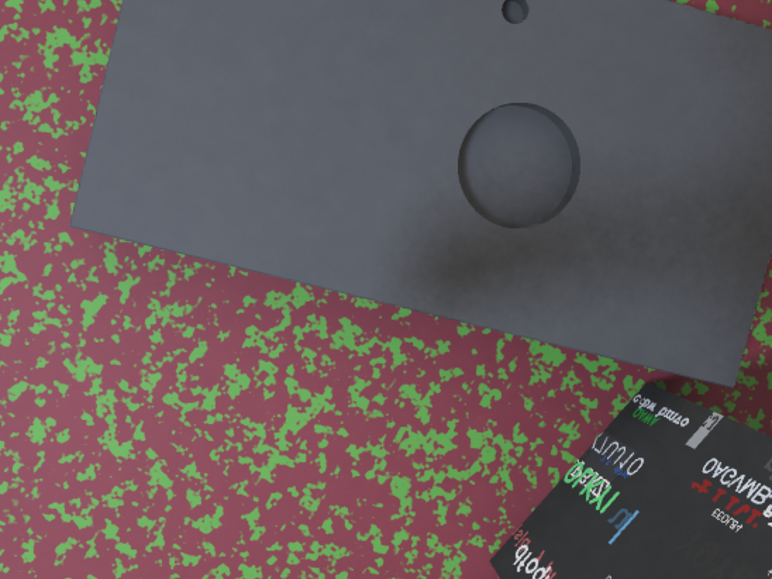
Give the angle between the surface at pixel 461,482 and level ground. 0 degrees
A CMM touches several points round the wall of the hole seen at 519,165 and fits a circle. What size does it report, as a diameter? 1.5 in
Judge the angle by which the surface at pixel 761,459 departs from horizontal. 90 degrees
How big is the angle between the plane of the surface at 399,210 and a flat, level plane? 0 degrees
